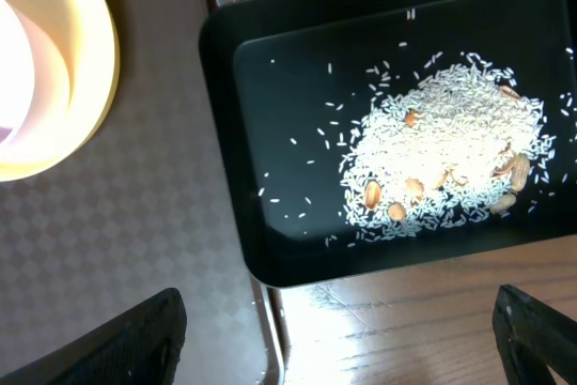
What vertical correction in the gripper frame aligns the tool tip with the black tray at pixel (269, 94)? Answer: Up by 2.9 centimeters.
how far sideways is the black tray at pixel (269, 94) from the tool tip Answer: Left by 4.8 centimeters.
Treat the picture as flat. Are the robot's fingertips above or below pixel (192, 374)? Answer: Above.
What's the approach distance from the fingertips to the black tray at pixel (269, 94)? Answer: 19.3 centimeters.
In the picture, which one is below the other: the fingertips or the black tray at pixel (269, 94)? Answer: The fingertips.
